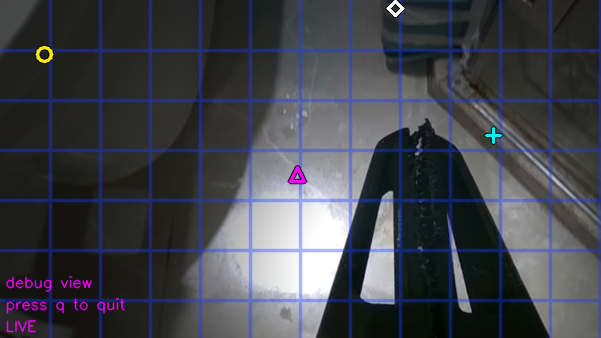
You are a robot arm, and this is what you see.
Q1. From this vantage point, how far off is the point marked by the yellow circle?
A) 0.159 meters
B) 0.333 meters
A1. B

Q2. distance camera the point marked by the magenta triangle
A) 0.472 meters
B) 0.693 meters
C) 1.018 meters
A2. B

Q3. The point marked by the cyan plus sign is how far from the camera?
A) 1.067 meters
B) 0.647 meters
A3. B

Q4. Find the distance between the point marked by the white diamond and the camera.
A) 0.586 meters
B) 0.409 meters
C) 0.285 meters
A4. A

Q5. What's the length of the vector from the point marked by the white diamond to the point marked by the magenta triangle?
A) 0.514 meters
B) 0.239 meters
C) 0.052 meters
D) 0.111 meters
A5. B

